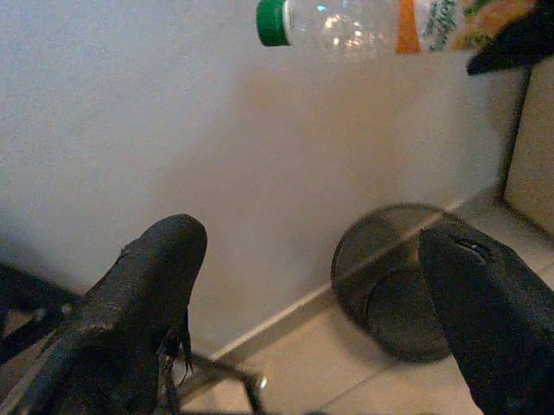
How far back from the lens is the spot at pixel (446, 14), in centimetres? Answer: ~19 centimetres.
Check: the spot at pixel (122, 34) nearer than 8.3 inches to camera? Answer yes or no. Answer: No.
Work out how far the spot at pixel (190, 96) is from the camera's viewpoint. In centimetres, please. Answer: ~36 centimetres.
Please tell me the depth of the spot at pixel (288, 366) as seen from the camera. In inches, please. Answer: ~34 inches.
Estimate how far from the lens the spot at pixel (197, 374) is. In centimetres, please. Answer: ~82 centimetres.
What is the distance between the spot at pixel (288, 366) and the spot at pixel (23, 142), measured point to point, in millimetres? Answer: ~734 millimetres.
